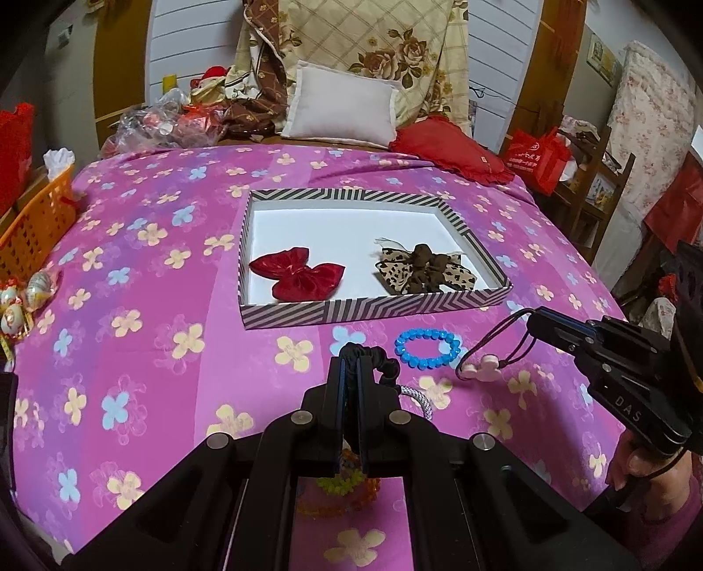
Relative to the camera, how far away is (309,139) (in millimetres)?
791

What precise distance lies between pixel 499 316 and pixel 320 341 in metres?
0.233

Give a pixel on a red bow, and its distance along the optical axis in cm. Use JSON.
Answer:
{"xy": [296, 276], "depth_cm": 27.3}

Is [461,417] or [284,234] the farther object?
[284,234]

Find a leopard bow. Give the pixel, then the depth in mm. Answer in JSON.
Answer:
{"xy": [421, 269], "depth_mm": 304}

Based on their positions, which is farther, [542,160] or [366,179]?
[542,160]

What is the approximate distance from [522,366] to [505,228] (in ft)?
1.179

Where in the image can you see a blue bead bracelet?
(427, 348)

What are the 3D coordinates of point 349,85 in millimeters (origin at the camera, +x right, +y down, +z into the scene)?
(-7, -776, 783)

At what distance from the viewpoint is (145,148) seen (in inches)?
21.21

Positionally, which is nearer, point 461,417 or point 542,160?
point 461,417

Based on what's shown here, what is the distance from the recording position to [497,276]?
0.333 meters

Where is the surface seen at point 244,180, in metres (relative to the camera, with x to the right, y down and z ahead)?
(-0.207, -0.221, 0.459)

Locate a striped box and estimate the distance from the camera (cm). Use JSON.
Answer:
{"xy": [374, 309], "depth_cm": 26.4}

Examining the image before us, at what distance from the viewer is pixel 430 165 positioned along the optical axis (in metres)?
0.684

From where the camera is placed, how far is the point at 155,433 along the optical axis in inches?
6.22

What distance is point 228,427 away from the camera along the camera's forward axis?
181 mm

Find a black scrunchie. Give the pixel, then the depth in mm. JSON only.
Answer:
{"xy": [379, 359], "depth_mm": 134}

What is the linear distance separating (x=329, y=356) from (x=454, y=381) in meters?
0.125

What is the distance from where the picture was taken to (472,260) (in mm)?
383

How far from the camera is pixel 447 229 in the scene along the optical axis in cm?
43.3

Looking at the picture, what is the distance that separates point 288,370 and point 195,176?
464mm

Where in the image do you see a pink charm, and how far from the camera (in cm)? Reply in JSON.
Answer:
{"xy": [483, 369], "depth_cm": 21.9}
